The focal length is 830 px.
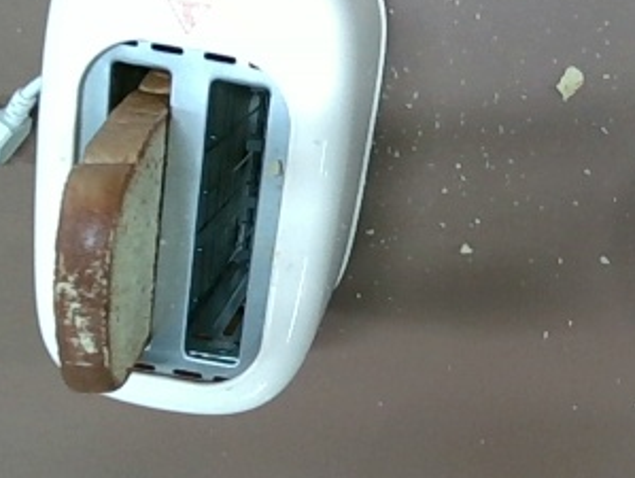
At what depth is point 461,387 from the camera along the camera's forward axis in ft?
1.81

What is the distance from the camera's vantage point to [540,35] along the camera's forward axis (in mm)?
473

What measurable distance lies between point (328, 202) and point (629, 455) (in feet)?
1.08

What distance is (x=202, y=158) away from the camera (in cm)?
36.0

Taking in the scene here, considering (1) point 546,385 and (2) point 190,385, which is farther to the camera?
(1) point 546,385

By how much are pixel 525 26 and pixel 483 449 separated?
287 mm

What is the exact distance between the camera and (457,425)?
56.2 centimetres

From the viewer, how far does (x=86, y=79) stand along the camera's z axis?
35.4 centimetres

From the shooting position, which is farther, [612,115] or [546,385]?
[546,385]

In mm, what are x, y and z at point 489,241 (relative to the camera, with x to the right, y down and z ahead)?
(110, 1, 517)

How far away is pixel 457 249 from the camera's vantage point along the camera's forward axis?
522 mm

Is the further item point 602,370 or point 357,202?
point 602,370

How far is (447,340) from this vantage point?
0.54 m

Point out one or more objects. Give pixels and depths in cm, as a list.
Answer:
- toaster [321,32]: 33.6 cm

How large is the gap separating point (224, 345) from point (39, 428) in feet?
0.88

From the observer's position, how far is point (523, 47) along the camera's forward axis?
0.48 meters

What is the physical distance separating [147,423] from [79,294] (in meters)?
0.32

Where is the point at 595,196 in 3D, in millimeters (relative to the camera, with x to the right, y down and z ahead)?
(174, -27, 497)
